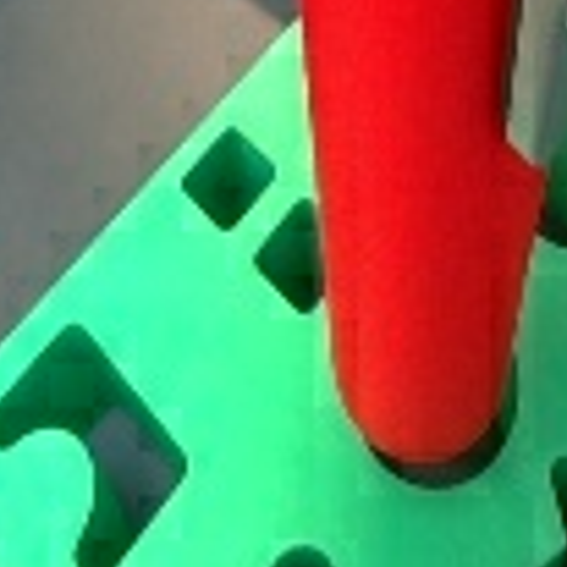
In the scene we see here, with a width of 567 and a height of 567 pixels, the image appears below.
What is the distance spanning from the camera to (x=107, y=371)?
305 millimetres

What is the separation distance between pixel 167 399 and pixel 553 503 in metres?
0.12

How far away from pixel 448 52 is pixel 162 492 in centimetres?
21.8

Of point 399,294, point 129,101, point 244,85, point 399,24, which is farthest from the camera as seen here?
point 129,101

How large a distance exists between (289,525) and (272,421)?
0.084 feet

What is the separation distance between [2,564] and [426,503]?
0.409 feet

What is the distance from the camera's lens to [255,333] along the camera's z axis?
0.29m

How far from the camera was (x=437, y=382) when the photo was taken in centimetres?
19.8

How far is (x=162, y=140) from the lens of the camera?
0.39 meters

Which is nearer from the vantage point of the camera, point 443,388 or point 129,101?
point 443,388

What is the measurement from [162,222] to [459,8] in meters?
0.20

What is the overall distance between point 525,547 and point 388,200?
12.4 centimetres

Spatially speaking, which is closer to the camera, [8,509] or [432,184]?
[432,184]

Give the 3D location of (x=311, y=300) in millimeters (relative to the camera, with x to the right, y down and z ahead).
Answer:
(11, 4, 341)

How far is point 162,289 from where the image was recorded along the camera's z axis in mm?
299

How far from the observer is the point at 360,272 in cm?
17.8

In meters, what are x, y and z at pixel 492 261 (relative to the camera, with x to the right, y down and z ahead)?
(0.042, -0.003, 0.171)

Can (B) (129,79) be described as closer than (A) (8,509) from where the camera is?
No

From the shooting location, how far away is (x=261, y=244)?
29.9 cm

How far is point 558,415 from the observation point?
0.850 feet

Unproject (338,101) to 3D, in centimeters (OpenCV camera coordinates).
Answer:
(1.0, -2.4, 14.8)

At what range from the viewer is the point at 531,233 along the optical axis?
7.10 inches

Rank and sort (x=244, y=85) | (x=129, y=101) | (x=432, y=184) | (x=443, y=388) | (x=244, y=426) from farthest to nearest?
(x=129, y=101) > (x=244, y=85) > (x=244, y=426) > (x=443, y=388) > (x=432, y=184)
